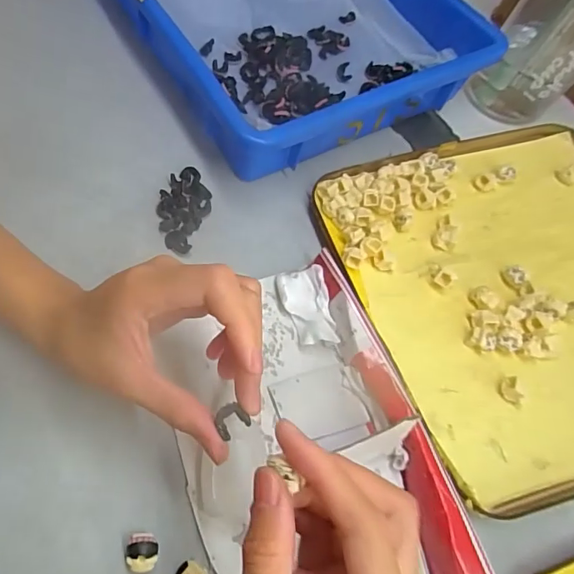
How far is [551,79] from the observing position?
40.8 cm

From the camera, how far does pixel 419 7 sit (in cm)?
43.5

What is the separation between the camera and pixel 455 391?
1.087 feet

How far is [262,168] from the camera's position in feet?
1.159

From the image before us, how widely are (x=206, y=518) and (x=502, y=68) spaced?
449mm

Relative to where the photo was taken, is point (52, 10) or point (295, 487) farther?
point (52, 10)

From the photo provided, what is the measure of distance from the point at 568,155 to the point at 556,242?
3.24 inches

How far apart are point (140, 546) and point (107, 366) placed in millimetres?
98

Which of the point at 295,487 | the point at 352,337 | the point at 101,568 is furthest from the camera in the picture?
the point at 352,337

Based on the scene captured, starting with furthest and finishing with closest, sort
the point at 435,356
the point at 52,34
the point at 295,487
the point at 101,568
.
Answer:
the point at 52,34 → the point at 435,356 → the point at 101,568 → the point at 295,487

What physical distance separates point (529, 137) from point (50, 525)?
1.483 ft

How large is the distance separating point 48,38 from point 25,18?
0.040 m

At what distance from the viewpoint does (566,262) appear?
392 mm

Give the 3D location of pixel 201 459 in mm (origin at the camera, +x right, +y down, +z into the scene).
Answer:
(-52, 96, 269)

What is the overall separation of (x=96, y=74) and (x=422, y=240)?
0.306m

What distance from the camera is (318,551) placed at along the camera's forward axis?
0.691 feet

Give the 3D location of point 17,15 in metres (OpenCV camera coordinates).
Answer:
(-0.262, -0.267, 0.390)

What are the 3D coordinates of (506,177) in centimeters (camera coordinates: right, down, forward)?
(16.3, -9.0, 40.7)

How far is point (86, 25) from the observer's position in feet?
1.300

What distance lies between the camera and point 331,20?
45.3 centimetres

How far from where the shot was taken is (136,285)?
200 millimetres

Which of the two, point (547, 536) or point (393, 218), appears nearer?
point (547, 536)

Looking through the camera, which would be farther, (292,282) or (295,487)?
(292,282)
